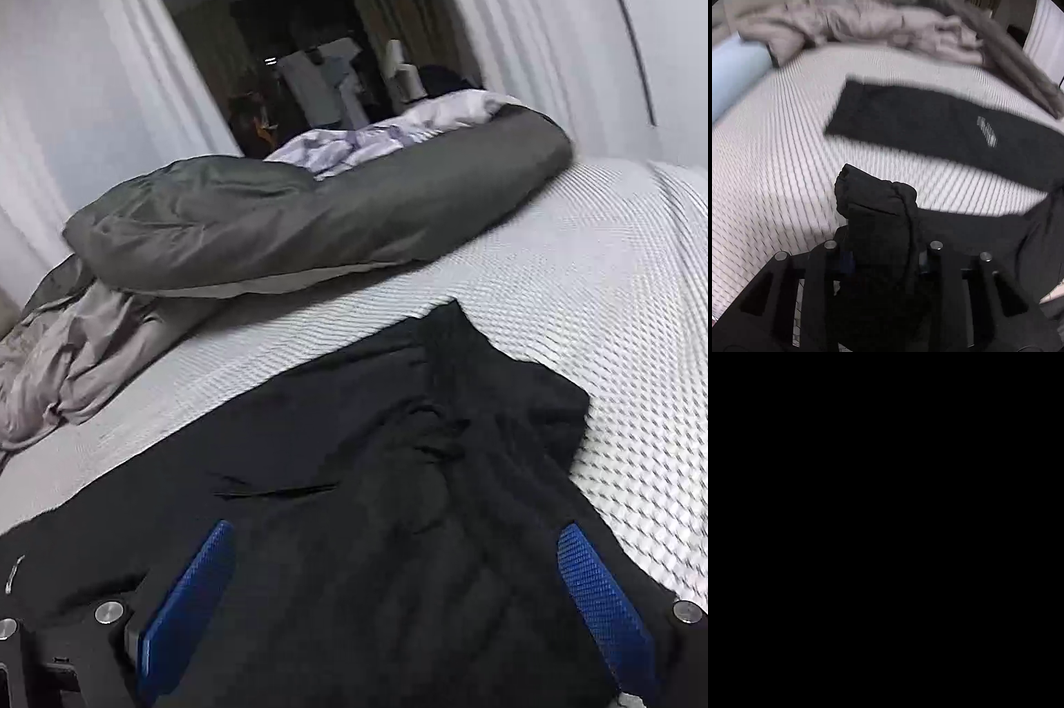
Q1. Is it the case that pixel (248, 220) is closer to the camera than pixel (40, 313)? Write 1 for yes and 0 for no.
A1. 1

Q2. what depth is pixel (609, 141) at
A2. 149.1 centimeters.

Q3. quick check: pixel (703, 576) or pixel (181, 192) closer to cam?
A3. Pixel (703, 576).

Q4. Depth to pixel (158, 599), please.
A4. 7.1 centimeters.

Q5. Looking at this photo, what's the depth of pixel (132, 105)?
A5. 135.6 centimeters.

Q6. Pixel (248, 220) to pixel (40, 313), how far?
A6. 85.1 centimeters.

